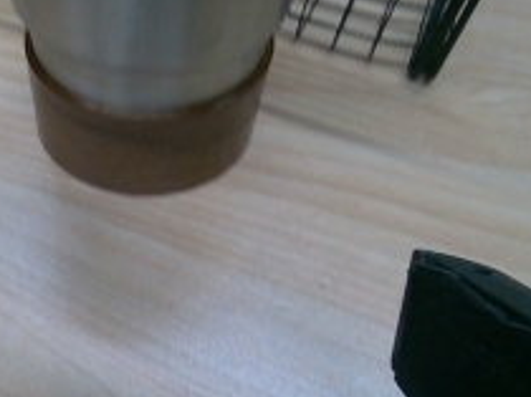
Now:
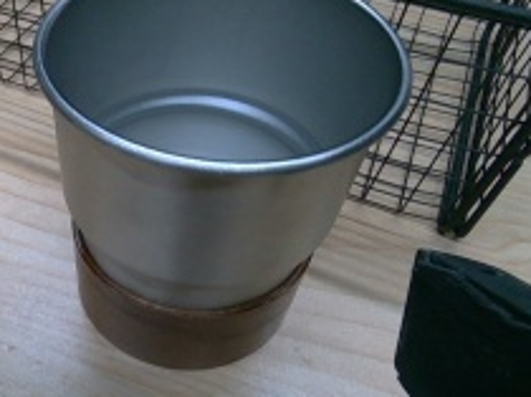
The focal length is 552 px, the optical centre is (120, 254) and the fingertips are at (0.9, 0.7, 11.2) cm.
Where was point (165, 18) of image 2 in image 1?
out of view
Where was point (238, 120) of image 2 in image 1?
out of view
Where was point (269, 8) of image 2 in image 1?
out of view
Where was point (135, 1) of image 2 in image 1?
out of view
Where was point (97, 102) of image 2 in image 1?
out of view
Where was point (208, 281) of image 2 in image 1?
[156, 64]
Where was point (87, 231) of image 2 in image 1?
[38, 34]
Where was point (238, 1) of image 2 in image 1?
out of view
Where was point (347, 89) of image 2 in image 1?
out of view
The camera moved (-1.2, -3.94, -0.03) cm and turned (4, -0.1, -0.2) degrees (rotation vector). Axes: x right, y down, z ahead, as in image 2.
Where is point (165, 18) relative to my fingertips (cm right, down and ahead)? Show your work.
Match in image 1: out of view, so can't triangulate
Estimated depth ≈ 14.6 cm
Right of the camera = (x - centre x) · depth / focal length = (165 - 120) · 14.6 / 552 = 1.2 cm
Down from the camera = (y - centre y) · depth / focal length = (18 - 254) · 14.6 / 552 = -6.2 cm
From the fingertips = (right, down, depth) - fingertips = (1.2, -6.2, 14.6) - (0.9, 0.7, 11.2) = (0.3, -6.9, 3.4) cm
Is that point where the fingertips would close? no
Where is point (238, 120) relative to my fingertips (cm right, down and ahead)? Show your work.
Match in image 1: out of view, so can't triangulate
Estimated depth ≈ 16.5 cm
Right of the camera = (x - centre x) · depth / focal length = (238 - 120) · 16.5 / 552 = 3.5 cm
Down from the camera = (y - centre y) · depth / focal length = (120 - 254) · 16.5 / 552 = -4.0 cm
From the fingertips = (right, down, depth) - fingertips = (3.5, -4.0, 16.5) - (0.9, 0.7, 11.2) = (2.6, -4.7, 5.3) cm
Is that point where the fingertips would close? no
